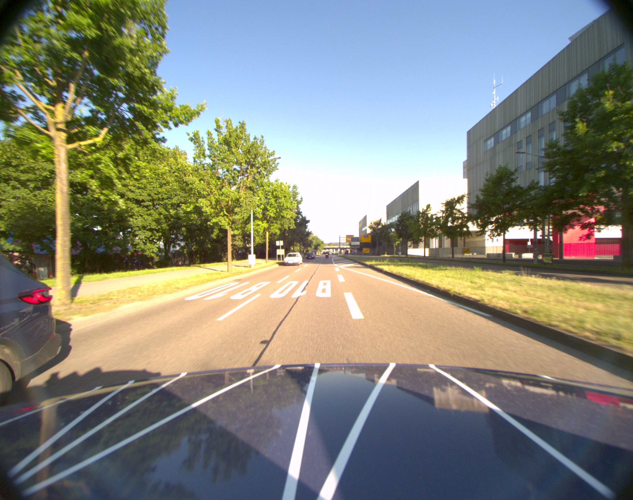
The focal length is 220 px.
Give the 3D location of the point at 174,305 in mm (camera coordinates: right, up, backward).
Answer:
(-4765, -1759, -7390)

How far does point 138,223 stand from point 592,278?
3039cm

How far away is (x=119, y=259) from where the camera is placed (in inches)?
836

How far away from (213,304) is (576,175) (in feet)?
74.9

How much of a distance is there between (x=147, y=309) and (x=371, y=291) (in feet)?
24.8

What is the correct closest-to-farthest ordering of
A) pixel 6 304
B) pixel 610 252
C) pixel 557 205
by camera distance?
1. pixel 6 304
2. pixel 557 205
3. pixel 610 252

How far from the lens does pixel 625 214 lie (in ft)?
44.7

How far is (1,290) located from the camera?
233cm

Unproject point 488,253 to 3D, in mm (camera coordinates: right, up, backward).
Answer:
(27616, -117, -36063)

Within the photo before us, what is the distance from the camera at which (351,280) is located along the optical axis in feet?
39.8

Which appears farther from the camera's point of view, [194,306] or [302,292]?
[302,292]

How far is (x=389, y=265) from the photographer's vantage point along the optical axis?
18.7 metres

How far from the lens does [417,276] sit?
11.6 meters

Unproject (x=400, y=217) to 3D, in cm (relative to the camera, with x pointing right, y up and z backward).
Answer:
(1990, 827, -5335)

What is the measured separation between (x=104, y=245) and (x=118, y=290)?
12262mm

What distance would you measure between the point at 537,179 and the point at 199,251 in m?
44.3

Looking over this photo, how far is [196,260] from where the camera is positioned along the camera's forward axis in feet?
108

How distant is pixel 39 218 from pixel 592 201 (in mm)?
32652

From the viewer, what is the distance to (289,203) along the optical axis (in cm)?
2395

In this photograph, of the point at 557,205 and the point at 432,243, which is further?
the point at 432,243

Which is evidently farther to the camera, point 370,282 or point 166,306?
point 370,282

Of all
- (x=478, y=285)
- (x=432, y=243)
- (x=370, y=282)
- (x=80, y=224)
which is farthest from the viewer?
(x=432, y=243)

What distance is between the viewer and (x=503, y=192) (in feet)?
76.3
